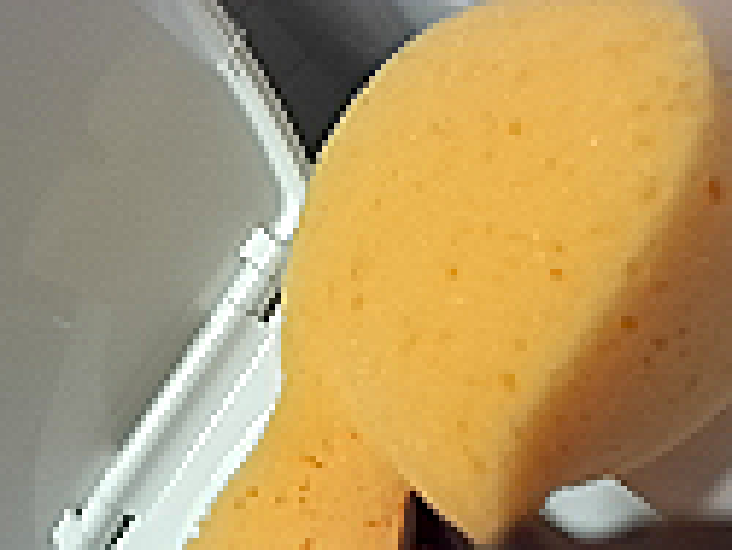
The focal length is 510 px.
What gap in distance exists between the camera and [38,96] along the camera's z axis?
0.22 metres

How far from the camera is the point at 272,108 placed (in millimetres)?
252

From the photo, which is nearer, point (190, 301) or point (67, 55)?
point (67, 55)

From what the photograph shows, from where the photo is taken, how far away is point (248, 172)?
27.2 cm

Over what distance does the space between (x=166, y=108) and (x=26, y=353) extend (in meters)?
0.14

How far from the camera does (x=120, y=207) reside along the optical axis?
9.84 inches

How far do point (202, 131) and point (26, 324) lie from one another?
0.417 ft

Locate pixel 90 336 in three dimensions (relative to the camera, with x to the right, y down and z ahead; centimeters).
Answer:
(-14.1, 3.2, 26.2)

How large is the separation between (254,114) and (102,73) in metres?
0.07

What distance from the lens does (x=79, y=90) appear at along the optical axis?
8.94 inches

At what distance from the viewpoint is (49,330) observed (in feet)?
0.83

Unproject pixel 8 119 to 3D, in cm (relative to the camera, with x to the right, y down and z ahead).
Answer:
(-15.5, -6.7, 22.1)

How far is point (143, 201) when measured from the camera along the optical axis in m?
0.25

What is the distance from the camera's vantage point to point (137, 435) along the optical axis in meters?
0.28

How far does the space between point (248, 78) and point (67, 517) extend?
10.10 inches

